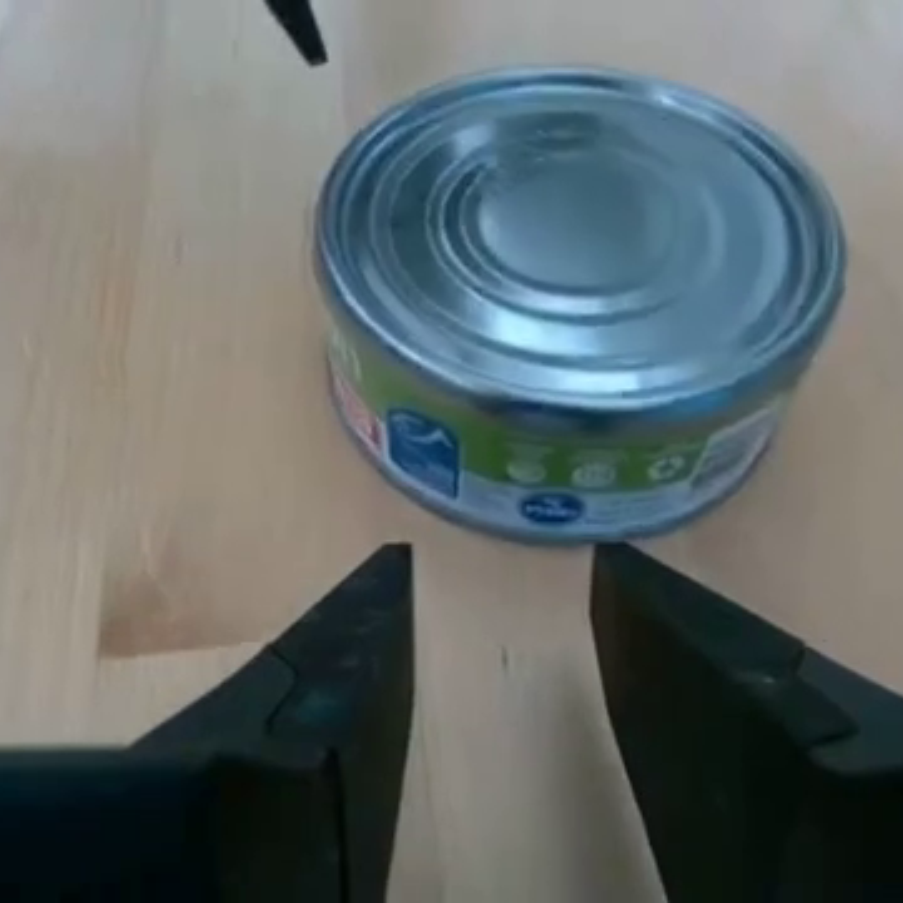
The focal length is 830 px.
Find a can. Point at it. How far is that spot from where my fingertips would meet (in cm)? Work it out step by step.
Where the fingertips would meet: pixel (501, 593), depth ≈ 10.9 cm
Can: pixel (580, 289), depth ≈ 11.7 cm
Ahead = object depth - fingertip depth = 11.7 - 10.9 = 0.8 cm
Right of the fingertips ≈ 1.2 cm
Down from the fingertips ≈ -4.2 cm
Straight-line distance = sqrt(ahead^2 + right^2 + down^2) = sqrt(0.8^2 + 1.2^2 + (-4.2)^2) = 4.4 cm
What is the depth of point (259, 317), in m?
0.17
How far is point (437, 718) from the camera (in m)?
0.12
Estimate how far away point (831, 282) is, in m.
0.12
